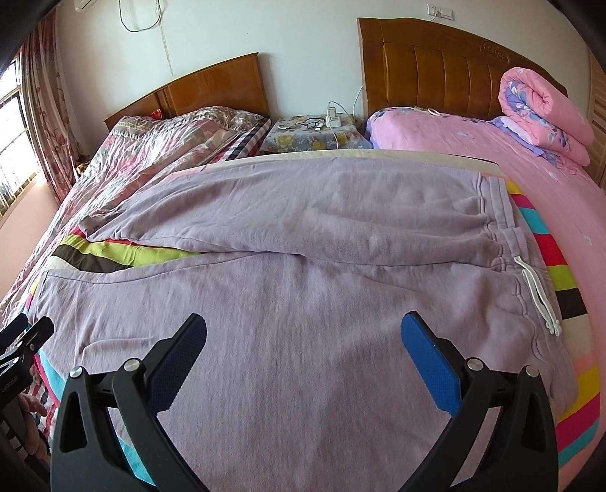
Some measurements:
<question>How far does the point at <293, 76> lie from the point of view of this shot? Give it in cm. Number only.</question>
<answer>117.3</answer>
<question>How far does the point at <317, 56> lie from the point of view of this shot? Give it in cm. Number only.</question>
<answer>105.6</answer>
<question>How far does the point at <341, 362> lie from the point of view of this shot? Give it in cm. Number only.</question>
<answer>16.4</answer>
<question>How far does the point at <174, 274> lie from the point of view of this shot? Give it in cm. Number only.</question>
<answer>25.8</answer>
<question>How far does the point at <280, 164> lie from the point of view of this shot? Give it in cm. Number only.</question>
<answer>40.0</answer>
<question>How far does the point at <468, 354> lie from the point of view of this shot? Give it in cm. Number only.</question>
<answer>14.4</answer>
